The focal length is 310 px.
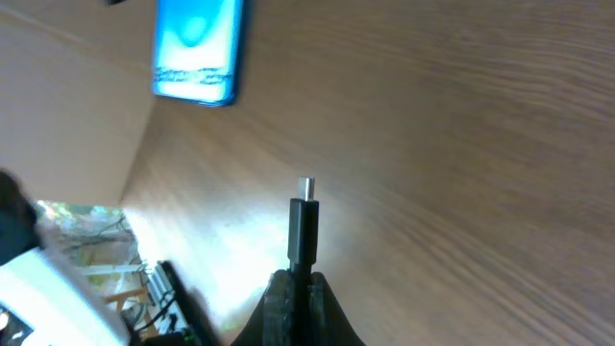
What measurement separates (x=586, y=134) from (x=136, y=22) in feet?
2.87

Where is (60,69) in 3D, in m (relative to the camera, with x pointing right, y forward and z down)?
(-0.557, 0.703, -0.233)

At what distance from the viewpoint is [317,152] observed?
42.3cm

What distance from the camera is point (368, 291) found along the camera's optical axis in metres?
0.34

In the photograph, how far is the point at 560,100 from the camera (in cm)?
25.5

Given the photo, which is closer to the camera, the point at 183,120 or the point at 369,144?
the point at 369,144

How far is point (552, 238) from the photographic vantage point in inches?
9.56

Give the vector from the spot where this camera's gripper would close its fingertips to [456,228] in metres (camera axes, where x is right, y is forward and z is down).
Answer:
(0.143, 0.196, 0.018)

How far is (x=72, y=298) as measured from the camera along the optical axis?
33.5 centimetres

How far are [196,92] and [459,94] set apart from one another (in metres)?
0.51

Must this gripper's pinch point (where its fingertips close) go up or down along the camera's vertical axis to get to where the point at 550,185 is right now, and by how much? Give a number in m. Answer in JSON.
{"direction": "up", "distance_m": 0.023}

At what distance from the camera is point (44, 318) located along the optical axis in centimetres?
32.2

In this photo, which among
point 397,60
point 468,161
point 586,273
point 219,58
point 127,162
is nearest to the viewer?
point 586,273

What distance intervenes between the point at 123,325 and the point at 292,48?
468mm

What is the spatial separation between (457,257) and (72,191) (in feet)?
3.05

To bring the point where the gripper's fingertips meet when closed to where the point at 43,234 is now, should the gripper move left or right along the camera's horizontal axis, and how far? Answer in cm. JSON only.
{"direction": "left", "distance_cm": 26.5}

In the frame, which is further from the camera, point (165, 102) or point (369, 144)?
point (165, 102)

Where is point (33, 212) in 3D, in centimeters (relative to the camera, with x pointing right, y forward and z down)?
(-27.6, 31.3, 4.2)

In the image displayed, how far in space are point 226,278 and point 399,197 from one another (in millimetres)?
323

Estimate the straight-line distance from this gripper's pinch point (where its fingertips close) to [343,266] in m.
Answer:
0.28

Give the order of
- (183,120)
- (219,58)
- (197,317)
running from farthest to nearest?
(183,120), (219,58), (197,317)

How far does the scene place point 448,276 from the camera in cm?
28.8

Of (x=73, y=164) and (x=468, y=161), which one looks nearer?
(x=468, y=161)

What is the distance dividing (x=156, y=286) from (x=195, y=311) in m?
0.12

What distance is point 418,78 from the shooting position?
343mm

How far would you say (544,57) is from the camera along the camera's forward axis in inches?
10.54

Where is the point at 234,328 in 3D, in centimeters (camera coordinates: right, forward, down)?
(-10.7, 47.4, 23.9)
